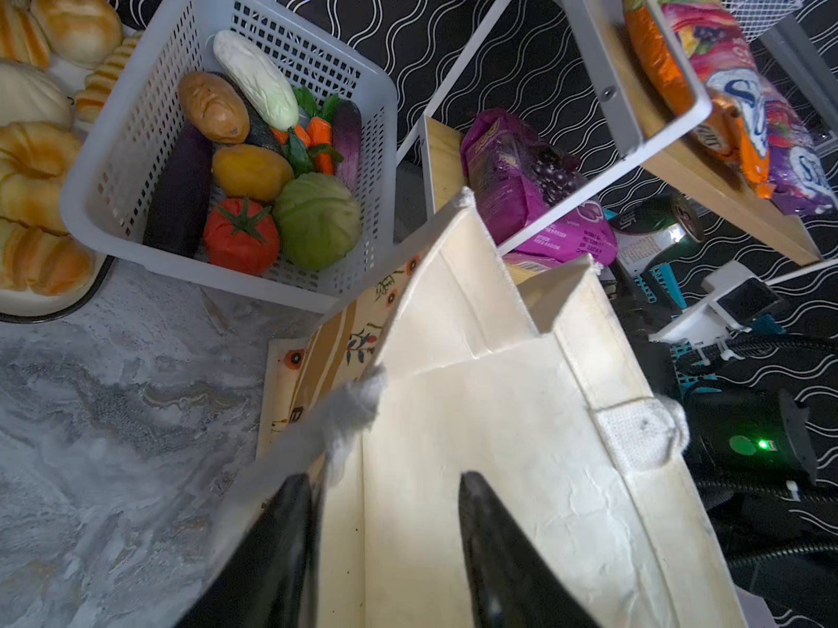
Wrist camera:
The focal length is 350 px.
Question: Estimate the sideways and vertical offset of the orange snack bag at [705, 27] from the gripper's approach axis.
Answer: 19.2 centimetres right, 12.7 centimetres up.

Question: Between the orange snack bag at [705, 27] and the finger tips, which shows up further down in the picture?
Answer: The finger tips.

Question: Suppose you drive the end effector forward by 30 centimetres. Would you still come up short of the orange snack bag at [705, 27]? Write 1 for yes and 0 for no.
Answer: 0

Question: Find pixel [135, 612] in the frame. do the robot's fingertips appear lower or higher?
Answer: Higher.

